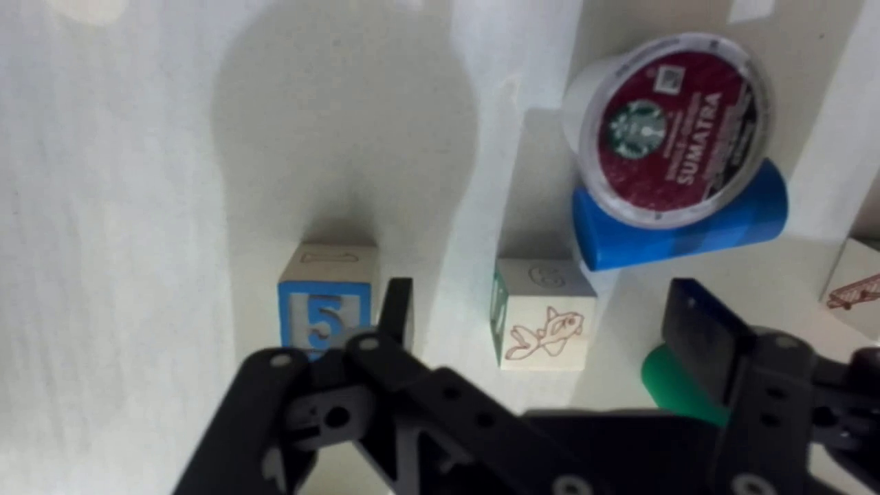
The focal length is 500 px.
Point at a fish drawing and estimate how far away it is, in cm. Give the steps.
Position in the image: (546, 329)
Edge pixels: (511, 334), (581, 328)
Size in pixels = sqrt((581 - 511)^2 + (334 - 328)^2) = 70 px
Physical size ≈ 2.4 cm
Distance from the camera = focal length * physical size / size in pixels = 500 * 2.4 / 70 = 17.1 cm
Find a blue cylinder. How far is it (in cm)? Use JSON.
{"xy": [729, 220], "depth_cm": 15.3}
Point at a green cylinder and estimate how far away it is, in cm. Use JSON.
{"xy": [676, 385], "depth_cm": 19.0}
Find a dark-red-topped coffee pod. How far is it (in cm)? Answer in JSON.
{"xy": [680, 130], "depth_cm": 12.7}
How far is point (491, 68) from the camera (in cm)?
16.2
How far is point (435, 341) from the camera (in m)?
0.202
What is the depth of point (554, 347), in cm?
17.2
